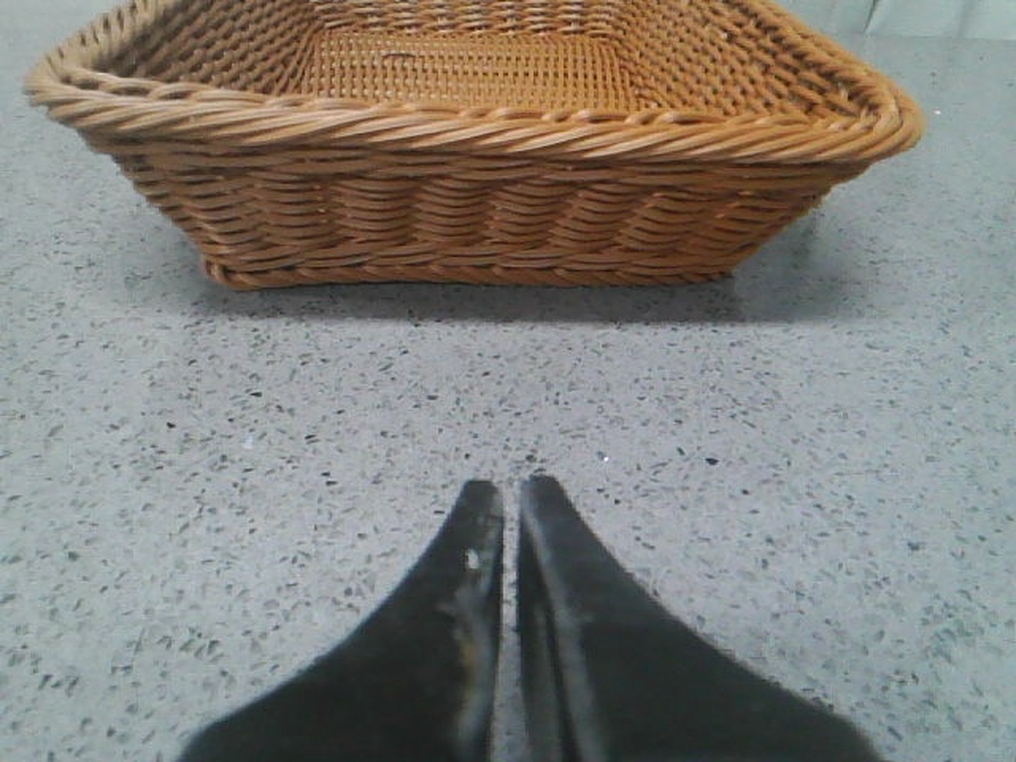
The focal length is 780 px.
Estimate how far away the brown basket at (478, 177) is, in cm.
19.8
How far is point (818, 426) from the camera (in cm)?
20.6
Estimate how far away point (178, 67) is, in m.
0.266
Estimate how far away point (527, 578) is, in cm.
9.6
